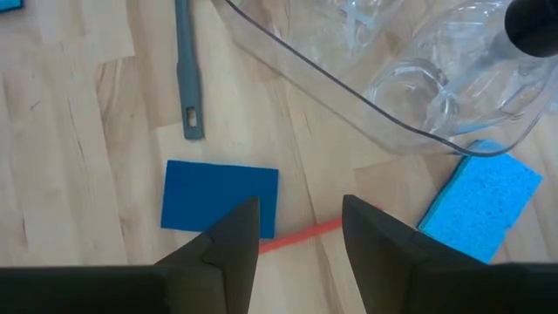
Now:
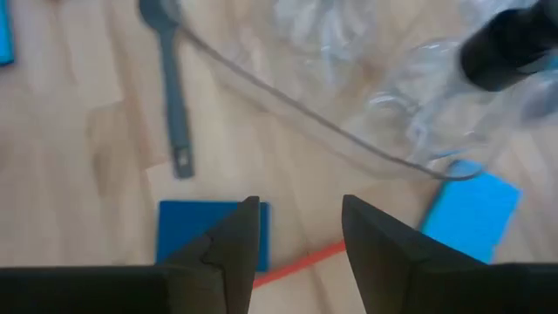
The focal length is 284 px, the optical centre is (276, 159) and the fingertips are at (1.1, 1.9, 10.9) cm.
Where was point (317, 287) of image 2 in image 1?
[321, 258]
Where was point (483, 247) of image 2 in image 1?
[495, 231]
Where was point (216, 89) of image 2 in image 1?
[231, 51]
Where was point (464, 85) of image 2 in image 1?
[506, 50]
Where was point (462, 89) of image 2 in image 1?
[504, 54]
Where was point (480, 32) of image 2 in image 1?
out of view
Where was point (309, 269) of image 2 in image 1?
[315, 239]
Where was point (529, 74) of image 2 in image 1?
out of view
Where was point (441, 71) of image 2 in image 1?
[480, 34]
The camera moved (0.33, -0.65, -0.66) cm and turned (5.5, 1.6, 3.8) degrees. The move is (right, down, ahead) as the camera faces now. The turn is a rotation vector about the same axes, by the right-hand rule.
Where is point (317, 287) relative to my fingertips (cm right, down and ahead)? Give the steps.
In image 1: (321, 258)
Lens distortion: small
With the camera's turn undone = (321, 258) rotated by (-5.5, -1.6, -3.8) degrees = (322, 286)
Parallax in x = 322 - 317 = 5 px, too small to triangulate
Estimated depth ≈ 26.5 cm
Right of the camera ≈ 3.9 cm
Down from the camera ≈ 12.1 cm
From the fingertips = (right, down, depth) - fingertips = (3.9, 12.1, 26.5) - (1.1, 1.9, 10.9) = (2.8, 10.2, 15.6) cm
Would closing now pinch that exact spot? no
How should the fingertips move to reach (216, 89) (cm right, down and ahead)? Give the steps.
In image 1: (231, 51)
Lens distortion: small
With the camera's turn undone = (231, 51) rotated by (-5.5, -1.6, -3.8) degrees = (218, 84)
Parallax in y = 84 - 89 = -5 px, too small to triangulate
Estimated depth ≈ 29.9 cm
Right of the camera = (x - centre x) × depth / focal length = (216 - 276) × 29.9 / 284 = -6.3 cm
Down from the camera = (y - centre y) × depth / focal length = (89 - 159) × 29.9 / 284 = -7.4 cm
From the fingertips = (right, down, depth) - fingertips = (-6.3, -7.4, 29.9) - (1.1, 1.9, 10.9) = (-7.4, -9.3, 19.0) cm
Would closing now pinch that exact spot? no
